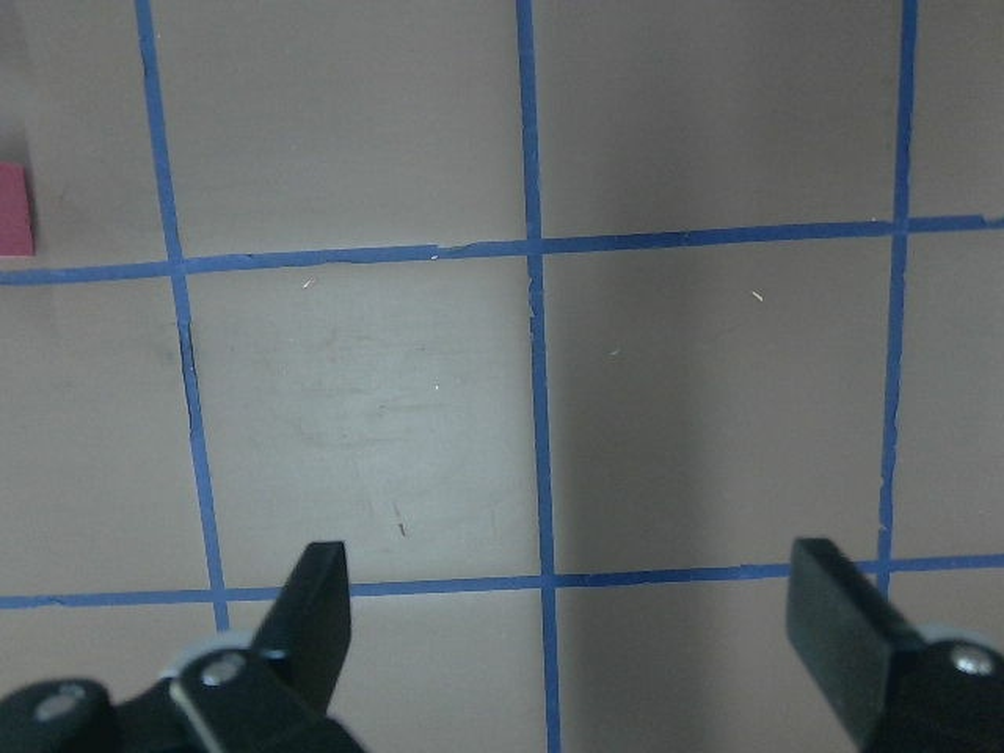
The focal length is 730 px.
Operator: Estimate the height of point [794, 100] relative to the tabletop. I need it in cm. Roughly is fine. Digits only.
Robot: 0
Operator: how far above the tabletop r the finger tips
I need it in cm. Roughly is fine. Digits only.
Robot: 34
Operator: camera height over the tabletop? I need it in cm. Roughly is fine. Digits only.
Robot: 49
